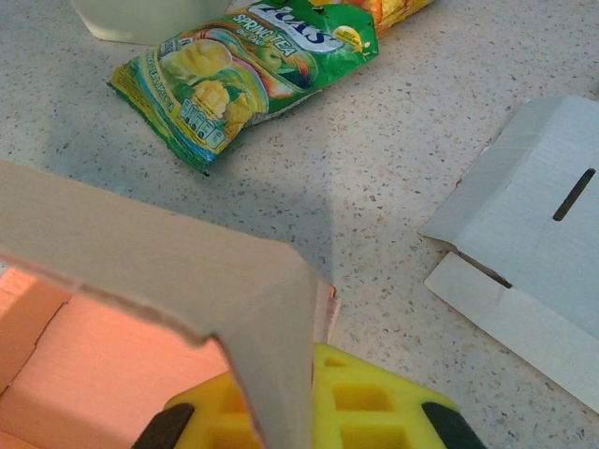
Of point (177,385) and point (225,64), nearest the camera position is point (177,385).
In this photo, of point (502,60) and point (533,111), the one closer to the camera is point (533,111).
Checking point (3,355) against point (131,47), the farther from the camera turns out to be point (131,47).
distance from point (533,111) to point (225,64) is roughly 20.1cm
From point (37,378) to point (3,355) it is 1.9cm.
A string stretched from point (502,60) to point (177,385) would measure 31.4cm.
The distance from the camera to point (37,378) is 17.0cm.
